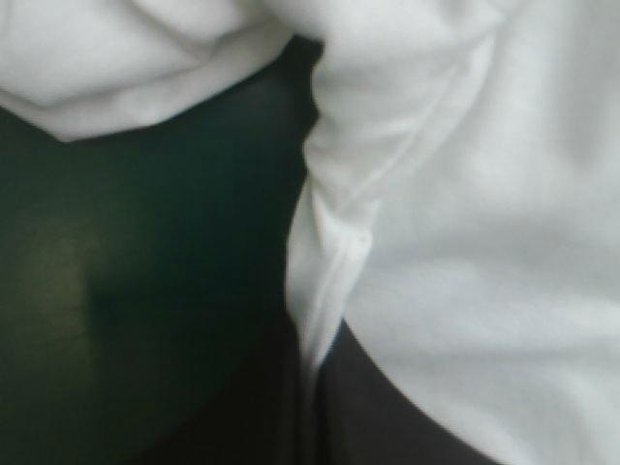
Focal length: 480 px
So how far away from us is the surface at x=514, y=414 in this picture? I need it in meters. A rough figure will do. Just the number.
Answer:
0.14
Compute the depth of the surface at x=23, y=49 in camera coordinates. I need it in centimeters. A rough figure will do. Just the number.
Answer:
11
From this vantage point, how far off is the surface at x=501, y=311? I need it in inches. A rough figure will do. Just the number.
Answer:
5
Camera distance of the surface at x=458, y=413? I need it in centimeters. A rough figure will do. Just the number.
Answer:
14
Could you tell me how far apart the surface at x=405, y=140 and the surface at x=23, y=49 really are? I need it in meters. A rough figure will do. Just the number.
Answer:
0.09
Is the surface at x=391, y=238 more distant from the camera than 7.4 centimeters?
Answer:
yes
